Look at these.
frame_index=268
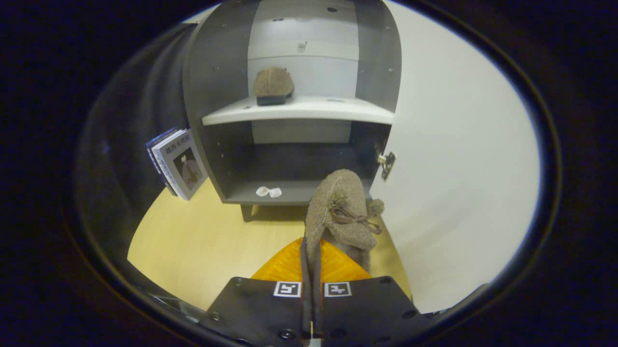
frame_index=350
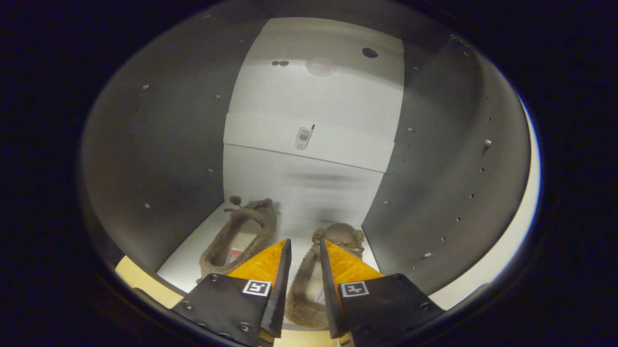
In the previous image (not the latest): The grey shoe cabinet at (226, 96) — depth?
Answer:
26.6 cm
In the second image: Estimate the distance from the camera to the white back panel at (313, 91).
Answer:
25.3 cm
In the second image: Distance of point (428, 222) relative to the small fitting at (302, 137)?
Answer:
25.8 cm
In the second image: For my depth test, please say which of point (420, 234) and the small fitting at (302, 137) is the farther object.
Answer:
the small fitting at (302, 137)
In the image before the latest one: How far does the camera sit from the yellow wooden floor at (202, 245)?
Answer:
32.2 cm
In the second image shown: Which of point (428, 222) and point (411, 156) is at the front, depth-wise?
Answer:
point (428, 222)
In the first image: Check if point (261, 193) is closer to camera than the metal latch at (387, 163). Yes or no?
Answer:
no
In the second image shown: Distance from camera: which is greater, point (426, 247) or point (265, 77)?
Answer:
point (265, 77)
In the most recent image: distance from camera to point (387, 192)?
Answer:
27.7 cm
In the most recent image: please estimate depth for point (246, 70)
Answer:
23.0 cm
